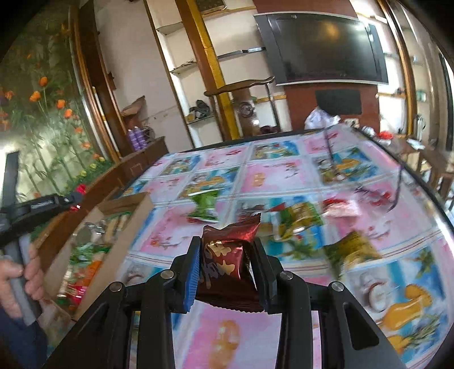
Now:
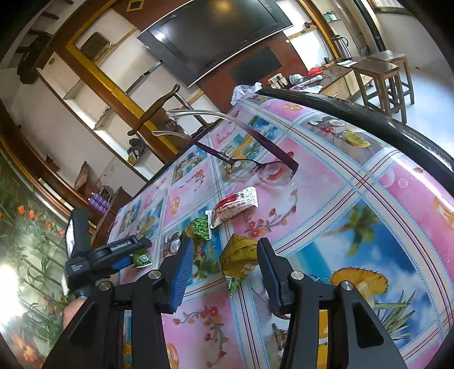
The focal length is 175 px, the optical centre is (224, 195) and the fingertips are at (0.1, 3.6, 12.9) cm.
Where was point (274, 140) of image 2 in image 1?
[374, 176]
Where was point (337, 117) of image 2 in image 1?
[421, 187]
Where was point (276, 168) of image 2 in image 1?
[376, 198]
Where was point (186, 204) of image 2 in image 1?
[274, 185]
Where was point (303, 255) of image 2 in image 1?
[391, 267]
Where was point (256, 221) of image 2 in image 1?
[357, 229]
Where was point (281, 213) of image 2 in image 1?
[378, 232]
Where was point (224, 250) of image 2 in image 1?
[343, 241]
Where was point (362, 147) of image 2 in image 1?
[433, 215]
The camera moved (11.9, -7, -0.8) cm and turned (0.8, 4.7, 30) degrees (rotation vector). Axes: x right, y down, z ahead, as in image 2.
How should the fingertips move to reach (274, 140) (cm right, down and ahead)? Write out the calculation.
Same point in image 1: (374, 176)
Lens distortion: too large to triangulate
Depth by eye ~ 24.9 cm
Right of the camera ~ 7.6 cm
Down from the camera ~ -8.5 cm
Offset = (right, down, depth) - fingertips = (7.6, -8.5, 24.9) - (0.1, 3.6, 12.9) = (7.5, -12.1, 12.0) cm
Between the fingers? no
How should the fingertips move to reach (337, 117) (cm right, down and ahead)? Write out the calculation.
Same point in image 1: (421, 187)
Lens distortion: too large to triangulate
Depth by eye ~ 18.3 cm
Right of the camera ~ 15.5 cm
Down from the camera ~ -10.8 cm
Offset = (right, down, depth) - fingertips = (15.5, -10.8, 18.3) - (0.1, 3.6, 12.9) = (15.4, -14.4, 5.4) cm
Between the fingers? no
